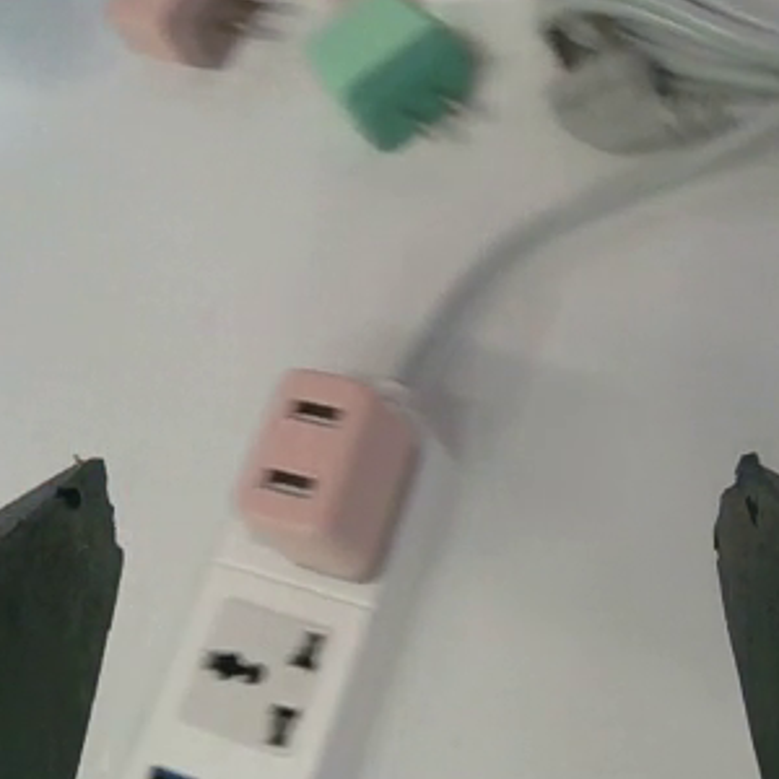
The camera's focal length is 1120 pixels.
Q1. The green two-prong plug at <393, 58> is the goal: which vertical direction on screen gets the pink plug at <333, 453> there?
A1. up

Q2. Is the green two-prong plug at <393, 58> narrow enough to fit in a gripper that opens to 2 cm? True or false?
A2. false

